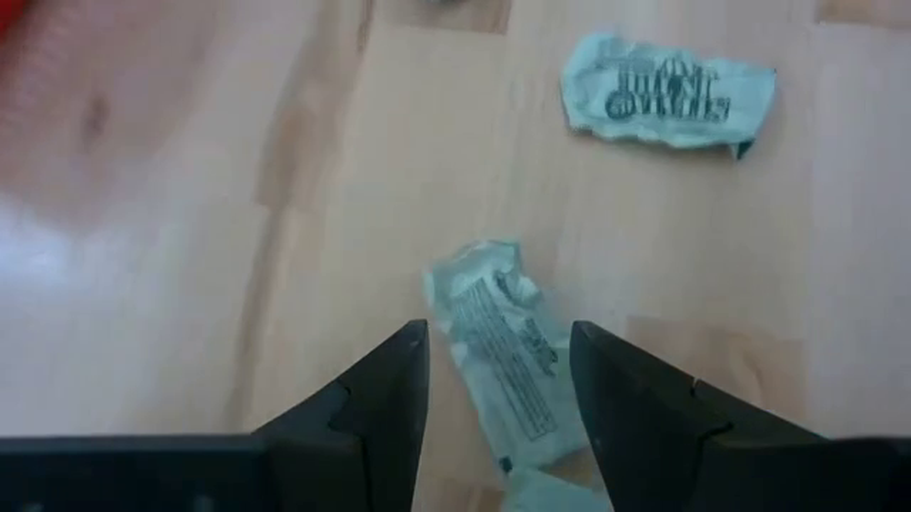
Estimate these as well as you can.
Please say whether the pale green sachet at (x=649, y=94) lies to the right of the robot's hand. (yes/no) Answer: yes
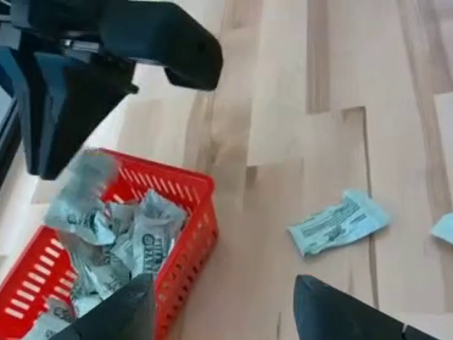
Please say whether the red basket at (x=42, y=276) lies to the right of the robot's hand. (yes/no) Answer: no
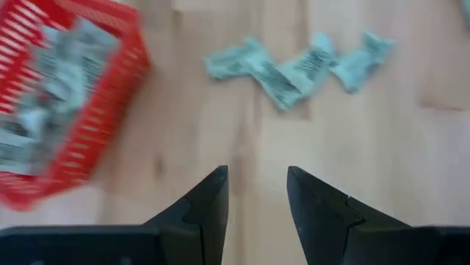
Please say whether the red latticed bin at (x=25, y=14) lies to the right of the robot's hand. (yes/no) Answer: no
